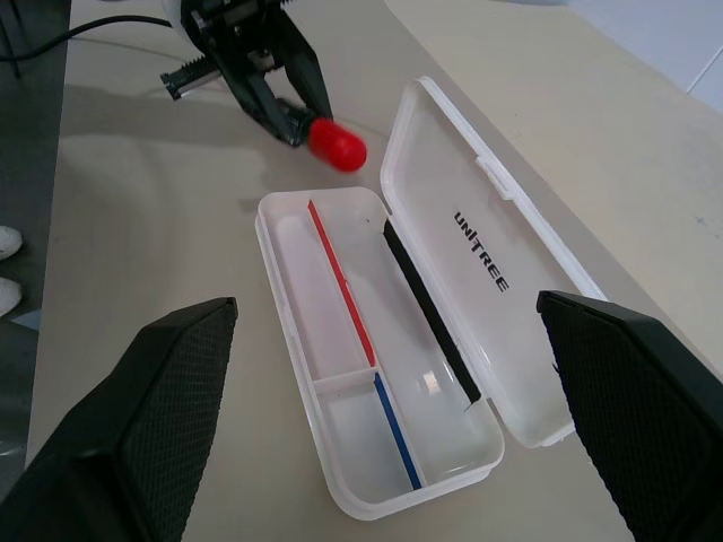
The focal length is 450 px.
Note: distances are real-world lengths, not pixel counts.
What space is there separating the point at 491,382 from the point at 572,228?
19.7cm

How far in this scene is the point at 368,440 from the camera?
0.712 feet

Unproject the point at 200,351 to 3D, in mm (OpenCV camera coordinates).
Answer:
(-28, 15, 80)

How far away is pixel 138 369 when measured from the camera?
0.217ft

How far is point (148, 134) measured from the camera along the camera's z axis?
0.332m

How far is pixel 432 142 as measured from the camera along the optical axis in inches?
9.84

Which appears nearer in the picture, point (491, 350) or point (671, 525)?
point (671, 525)

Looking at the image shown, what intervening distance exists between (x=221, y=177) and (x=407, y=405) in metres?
0.203

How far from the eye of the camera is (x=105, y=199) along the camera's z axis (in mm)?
285

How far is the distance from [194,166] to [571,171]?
33.4cm

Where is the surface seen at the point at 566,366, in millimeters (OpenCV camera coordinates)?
(43, 20, 91)

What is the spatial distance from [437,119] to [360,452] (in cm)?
17.7

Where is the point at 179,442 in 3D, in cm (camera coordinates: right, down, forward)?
(-2.8, 2.7, 6.9)

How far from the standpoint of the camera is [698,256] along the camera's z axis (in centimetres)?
36.3

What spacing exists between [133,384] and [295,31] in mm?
232

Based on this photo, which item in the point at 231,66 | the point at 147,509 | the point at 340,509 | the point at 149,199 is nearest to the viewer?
the point at 147,509

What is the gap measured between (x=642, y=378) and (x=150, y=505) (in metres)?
0.074

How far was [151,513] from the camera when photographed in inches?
2.38

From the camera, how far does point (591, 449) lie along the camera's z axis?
8.1 cm

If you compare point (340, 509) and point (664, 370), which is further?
point (340, 509)

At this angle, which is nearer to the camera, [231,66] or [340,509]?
[340,509]

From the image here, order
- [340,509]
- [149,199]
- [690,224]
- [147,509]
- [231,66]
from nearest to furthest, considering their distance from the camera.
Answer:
[147,509], [340,509], [231,66], [149,199], [690,224]

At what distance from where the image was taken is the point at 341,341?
9.73 inches
